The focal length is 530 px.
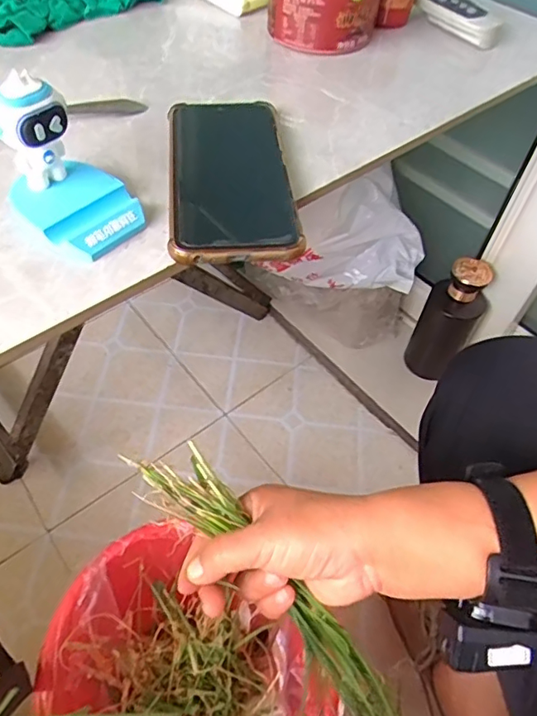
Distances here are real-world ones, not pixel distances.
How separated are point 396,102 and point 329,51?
9.9 cm

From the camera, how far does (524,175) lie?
25.97 inches

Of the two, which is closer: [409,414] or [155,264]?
[155,264]

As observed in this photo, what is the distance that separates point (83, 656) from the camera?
0.464 meters

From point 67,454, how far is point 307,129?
60.7 centimetres

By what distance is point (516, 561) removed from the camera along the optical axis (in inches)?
12.12

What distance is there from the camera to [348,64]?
457 millimetres

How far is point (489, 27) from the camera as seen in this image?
482mm

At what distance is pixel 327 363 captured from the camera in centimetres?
90.4

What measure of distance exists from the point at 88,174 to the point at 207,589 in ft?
0.886

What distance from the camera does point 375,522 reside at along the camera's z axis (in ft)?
1.027

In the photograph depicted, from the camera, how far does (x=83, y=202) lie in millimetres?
316

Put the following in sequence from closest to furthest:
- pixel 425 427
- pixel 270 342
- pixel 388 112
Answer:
pixel 388 112 < pixel 425 427 < pixel 270 342

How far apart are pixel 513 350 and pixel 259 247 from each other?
0.810ft

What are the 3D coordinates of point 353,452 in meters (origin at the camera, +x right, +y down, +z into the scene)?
(0.128, 0.142, 0.817)

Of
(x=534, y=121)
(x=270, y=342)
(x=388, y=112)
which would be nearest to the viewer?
(x=388, y=112)

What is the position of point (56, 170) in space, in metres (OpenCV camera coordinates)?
(-0.132, -0.116, 0.319)

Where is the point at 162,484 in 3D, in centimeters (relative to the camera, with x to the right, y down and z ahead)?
(-6.8, 8.2, 34.5)

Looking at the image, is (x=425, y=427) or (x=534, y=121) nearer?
(x=425, y=427)

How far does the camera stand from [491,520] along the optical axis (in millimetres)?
315

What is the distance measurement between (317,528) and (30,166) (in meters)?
0.272

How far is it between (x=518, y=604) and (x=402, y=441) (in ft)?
1.750

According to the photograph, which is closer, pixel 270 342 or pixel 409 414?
pixel 409 414
